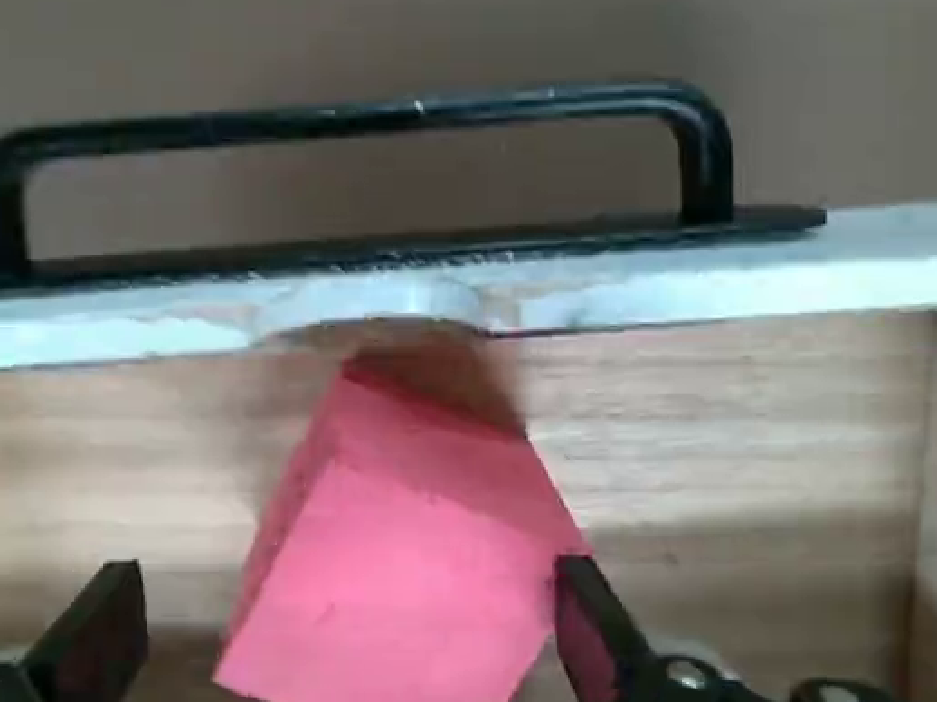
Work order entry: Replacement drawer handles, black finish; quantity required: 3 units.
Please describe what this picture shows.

A pinkish-red, block-like object lies in an open wooden drawer with a black handle, with the dark fingers of a gripper near it.

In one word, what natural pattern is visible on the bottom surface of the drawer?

Woodgrain

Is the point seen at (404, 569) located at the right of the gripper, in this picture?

Yes.

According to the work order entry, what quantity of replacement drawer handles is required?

3 units

